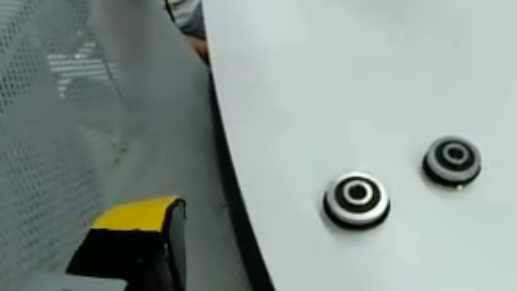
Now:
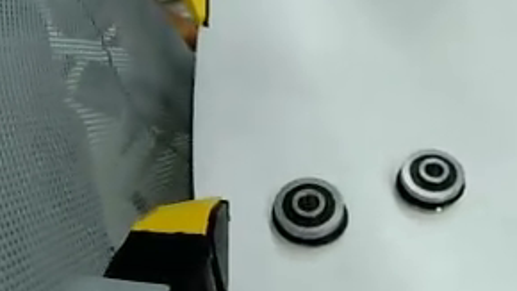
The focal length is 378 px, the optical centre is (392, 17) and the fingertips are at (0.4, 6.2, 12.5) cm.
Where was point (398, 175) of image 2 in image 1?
[424, 160]
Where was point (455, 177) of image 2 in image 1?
[473, 158]
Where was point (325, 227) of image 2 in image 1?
[373, 213]
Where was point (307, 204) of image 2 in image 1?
[356, 193]
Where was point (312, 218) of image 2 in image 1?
[362, 205]
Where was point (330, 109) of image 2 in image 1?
[350, 106]
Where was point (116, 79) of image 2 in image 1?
[151, 95]
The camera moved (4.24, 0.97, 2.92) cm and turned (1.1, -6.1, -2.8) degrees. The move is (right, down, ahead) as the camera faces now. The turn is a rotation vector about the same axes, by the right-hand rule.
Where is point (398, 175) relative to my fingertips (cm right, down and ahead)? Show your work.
Same point in image 1: (424, 160)
Lens distortion: small
Without the rotation = (424, 160) rotated by (-1.1, 6.1, 2.8) degrees = (458, 173)
Parallax in x = 458 - 398 = 60 px
Pixels from centre = 458 - 392 = 66 px
Depth = (focal length * move right - pixels from centre * move ahead) / parallax = (378 * 4.24 - 66 * 2.92) / 60 = (1602.72 - 192.72) / 60 = 1410 / 60 = 23.5 cm
Right of the camera ~ 0.4 cm
Down from the camera ~ 10.5 cm
Offset = (right, down, depth) - fingertips = (0.4, 10.5, 23.5) - (0.4, 6.2, 12.5) = (0.0, 4.3, 11.0) cm
Would the fingertips close on that exact spot? no
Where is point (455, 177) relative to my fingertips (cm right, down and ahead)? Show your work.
Same point in image 1: (473, 158)
Lens distortion: significant, but it mostly cancels in the depth
Without the rotation = (473, 158) rotated by (-1.1, 6.1, 2.8) degrees = (509, 175)
Parallax in x = 509 - 455 = 54 px
Pixels from centre = 509 - 392 = 117 px
Depth = (focal length * move right - pixels from centre * move ahead) / parallax = (378 * 4.24 - 117 * 2.92) / 54 = (1602.72 - 341.64) / 54 = 1261.08 / 54 = 23.4 cm
Right of the camera ~ 4.2 cm
Down from the camera ~ 10.6 cm
Offset = (right, down, depth) - fingertips = (4.2, 10.6, 23.4) - (0.4, 6.2, 12.5) = (3.8, 4.4, 10.9) cm
Would the fingertips close on that exact spot? no
